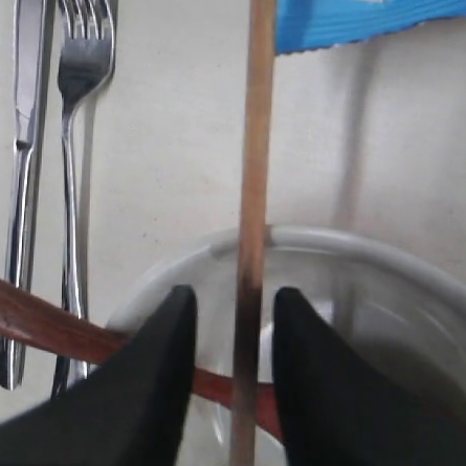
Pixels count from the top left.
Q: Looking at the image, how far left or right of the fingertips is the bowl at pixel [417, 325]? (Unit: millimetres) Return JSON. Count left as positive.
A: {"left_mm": -58}
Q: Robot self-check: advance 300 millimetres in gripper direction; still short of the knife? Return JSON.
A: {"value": false}
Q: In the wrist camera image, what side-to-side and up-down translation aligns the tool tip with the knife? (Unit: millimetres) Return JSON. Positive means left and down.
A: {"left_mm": 76, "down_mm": -71}
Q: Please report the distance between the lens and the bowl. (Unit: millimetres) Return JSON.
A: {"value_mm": 157}
